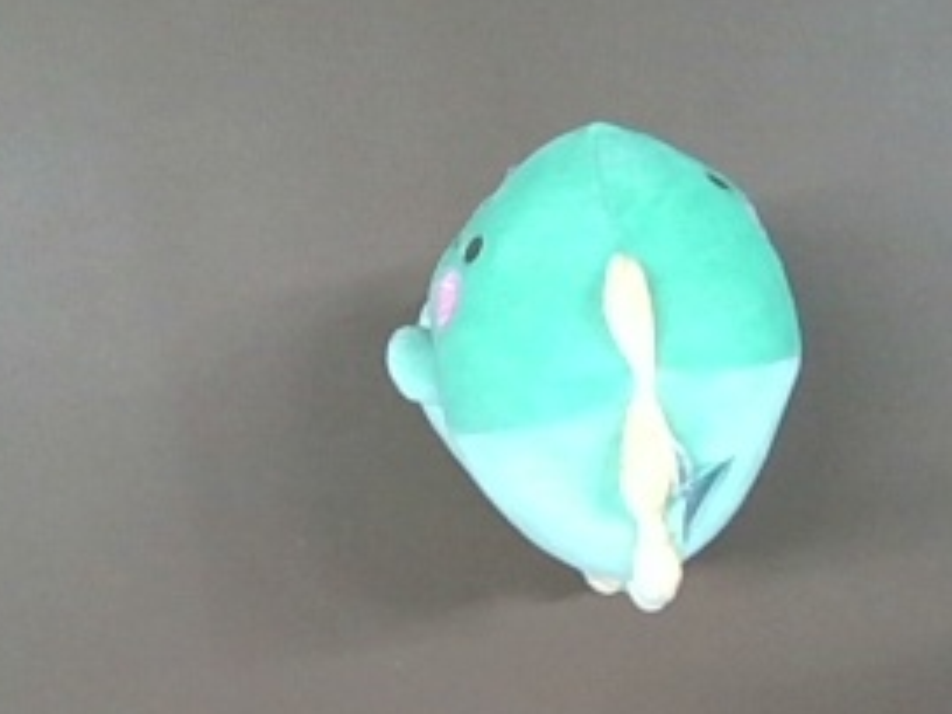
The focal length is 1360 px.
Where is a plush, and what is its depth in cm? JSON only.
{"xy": [600, 348], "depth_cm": 34.9}
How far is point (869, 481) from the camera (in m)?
0.528
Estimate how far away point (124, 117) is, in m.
0.522
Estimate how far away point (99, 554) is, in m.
0.550
